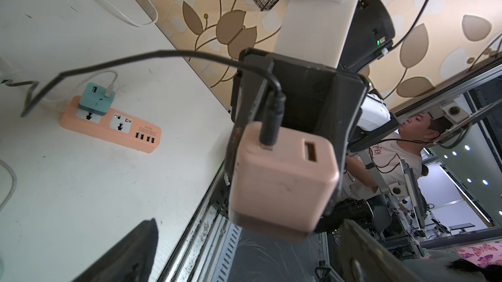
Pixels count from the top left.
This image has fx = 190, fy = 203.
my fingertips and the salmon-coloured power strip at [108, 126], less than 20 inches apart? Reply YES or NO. YES
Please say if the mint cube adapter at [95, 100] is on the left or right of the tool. left
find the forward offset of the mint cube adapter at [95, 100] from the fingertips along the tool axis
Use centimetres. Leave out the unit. 23.8
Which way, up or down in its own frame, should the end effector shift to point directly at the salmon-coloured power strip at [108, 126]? down
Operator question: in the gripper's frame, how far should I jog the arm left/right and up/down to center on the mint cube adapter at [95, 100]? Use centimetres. left 25.4 / down 2.5
